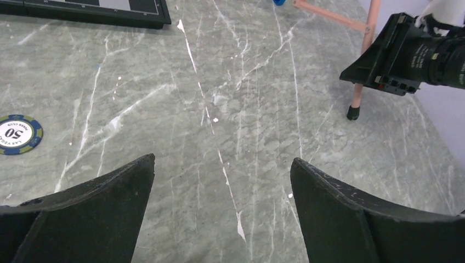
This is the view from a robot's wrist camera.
I need to move sideways to line up with the poker chip, and the move is 192 millimeters to the left.
The poker chip lies ahead of the gripper tips, along the gripper axis, by 53 millimeters.
